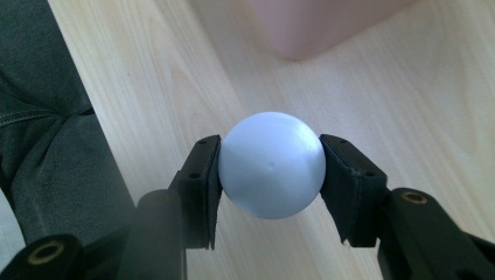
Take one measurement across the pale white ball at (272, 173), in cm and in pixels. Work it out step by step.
True span ≈ 3.8 cm
Opposite edges: (272, 112), (272, 218)
Span in the image = 218 − 112 = 106 px
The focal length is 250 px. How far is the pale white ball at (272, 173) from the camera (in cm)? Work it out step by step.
Distance from the camera = focal length × true span / span in the image = 250 × 3.8 / 106 = 9.0 cm
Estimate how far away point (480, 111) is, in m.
0.177
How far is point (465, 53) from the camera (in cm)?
17.7
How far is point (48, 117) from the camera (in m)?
0.307
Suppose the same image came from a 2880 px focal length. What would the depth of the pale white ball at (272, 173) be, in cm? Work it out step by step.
Distance from the camera = focal length × true span / span in the image = 2880 × 3.8 / 106 = 103.2 cm
